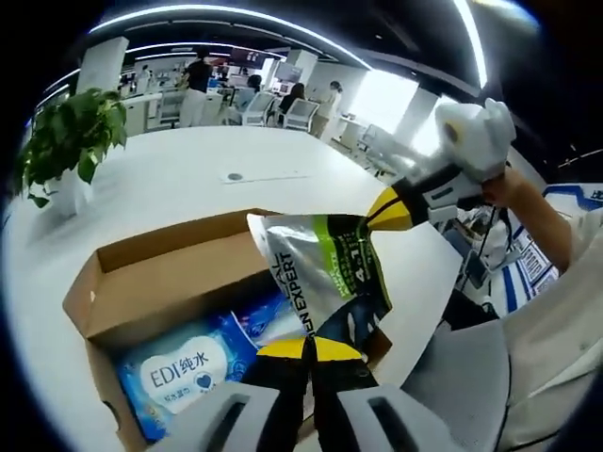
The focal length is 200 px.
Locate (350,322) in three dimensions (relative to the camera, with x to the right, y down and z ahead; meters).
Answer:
(0.035, 0.066, 0.162)

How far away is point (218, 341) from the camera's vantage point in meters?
0.178

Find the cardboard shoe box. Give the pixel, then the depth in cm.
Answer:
[141, 282], 17.0 cm

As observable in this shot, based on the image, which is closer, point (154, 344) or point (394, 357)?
point (154, 344)

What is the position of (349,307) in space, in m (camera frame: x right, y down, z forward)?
(0.033, 0.053, 0.163)

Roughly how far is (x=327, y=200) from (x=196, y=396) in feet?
1.764

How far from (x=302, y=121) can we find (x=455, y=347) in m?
3.242

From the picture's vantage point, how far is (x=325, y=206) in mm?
529

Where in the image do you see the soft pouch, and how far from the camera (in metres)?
(325,268), 0.155 metres

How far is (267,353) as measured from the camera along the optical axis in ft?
0.263

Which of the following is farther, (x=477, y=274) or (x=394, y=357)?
(x=477, y=274)

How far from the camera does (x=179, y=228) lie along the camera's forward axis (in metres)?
0.257

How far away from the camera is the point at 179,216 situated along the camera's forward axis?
0.331 m

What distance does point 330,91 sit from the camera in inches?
102.27

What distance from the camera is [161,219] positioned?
30.7 centimetres

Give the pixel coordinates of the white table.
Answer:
(188, 174)

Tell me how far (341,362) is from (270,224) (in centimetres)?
10.0

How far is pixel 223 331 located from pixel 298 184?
1.575 ft

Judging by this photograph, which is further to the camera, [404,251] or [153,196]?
[404,251]

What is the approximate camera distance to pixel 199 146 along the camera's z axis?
57.5 cm
